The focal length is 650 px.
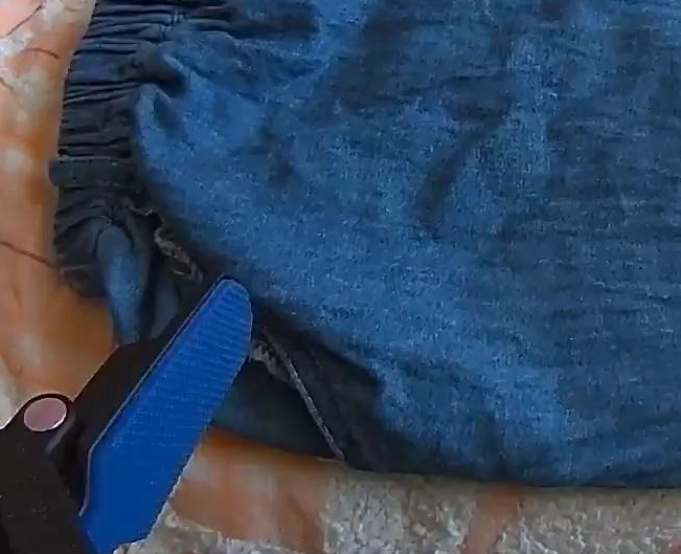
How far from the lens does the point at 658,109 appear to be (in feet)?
0.56

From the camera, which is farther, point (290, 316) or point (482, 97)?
point (482, 97)

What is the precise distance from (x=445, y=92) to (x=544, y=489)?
0.387 feet

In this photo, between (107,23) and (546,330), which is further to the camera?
(107,23)

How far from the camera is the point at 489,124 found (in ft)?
0.58

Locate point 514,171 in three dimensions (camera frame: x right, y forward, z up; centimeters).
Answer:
(4.8, 17.4, 2.9)

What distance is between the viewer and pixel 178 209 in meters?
0.17

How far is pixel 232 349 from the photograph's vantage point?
0.11m

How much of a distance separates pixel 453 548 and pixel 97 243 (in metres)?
0.13

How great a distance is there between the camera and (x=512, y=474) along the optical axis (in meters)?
0.16

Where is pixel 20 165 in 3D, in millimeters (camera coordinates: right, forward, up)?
(-114, 206, 30)

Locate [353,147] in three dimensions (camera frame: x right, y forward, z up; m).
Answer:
(0.003, 0.180, 0.036)

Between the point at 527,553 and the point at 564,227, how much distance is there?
9.5 cm

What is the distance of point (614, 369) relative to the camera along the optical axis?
15.7 cm

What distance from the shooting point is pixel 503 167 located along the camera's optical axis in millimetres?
174

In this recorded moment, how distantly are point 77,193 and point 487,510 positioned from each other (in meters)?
0.15

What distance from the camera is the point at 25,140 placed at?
20.8 cm

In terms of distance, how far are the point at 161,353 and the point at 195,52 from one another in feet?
0.40

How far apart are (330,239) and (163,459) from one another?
0.293 feet

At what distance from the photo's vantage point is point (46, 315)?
19.6cm
